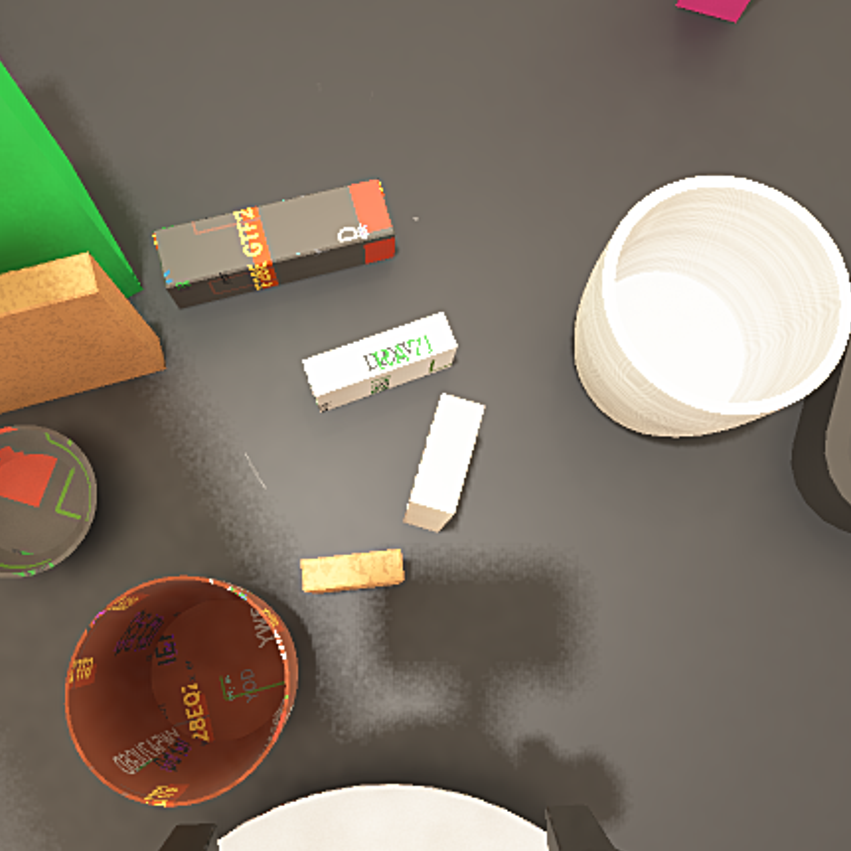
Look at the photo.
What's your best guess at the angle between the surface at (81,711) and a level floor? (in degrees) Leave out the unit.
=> 89
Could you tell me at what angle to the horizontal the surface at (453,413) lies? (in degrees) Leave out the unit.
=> 0
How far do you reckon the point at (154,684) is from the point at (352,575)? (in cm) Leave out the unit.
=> 9.9
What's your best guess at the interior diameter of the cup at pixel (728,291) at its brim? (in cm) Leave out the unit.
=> 7.7
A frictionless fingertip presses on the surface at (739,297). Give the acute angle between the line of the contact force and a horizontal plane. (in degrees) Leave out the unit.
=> 11
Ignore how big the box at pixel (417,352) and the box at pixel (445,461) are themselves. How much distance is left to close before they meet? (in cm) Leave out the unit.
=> 2.4
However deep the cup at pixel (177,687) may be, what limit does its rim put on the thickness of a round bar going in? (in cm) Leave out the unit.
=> 6.2
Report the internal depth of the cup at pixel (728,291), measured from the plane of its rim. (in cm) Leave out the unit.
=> 5.6
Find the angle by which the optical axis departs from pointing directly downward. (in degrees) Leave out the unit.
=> 14
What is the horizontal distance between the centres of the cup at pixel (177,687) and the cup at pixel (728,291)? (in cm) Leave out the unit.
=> 21.4
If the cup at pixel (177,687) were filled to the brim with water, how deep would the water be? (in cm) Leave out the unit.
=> 6.2
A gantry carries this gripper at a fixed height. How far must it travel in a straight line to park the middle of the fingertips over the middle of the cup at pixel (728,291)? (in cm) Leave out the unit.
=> 18.9
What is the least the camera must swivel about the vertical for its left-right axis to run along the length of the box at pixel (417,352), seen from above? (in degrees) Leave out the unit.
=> 21
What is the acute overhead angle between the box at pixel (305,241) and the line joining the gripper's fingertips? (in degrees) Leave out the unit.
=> 13
